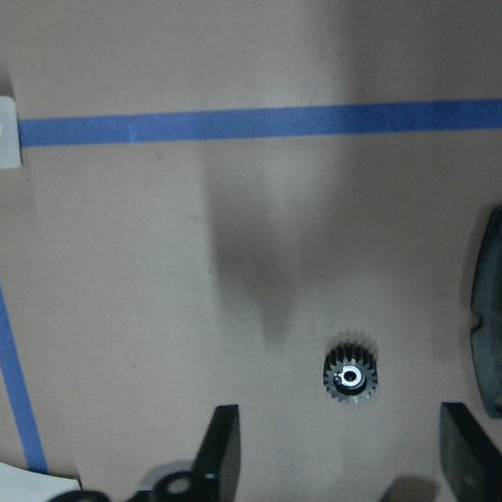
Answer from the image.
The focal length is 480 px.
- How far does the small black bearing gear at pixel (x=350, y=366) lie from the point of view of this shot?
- 0.193 m
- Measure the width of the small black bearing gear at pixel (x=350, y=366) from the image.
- 0.022 m
